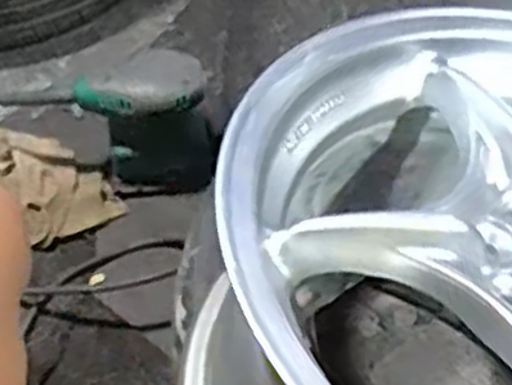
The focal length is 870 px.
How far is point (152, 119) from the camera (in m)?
0.835
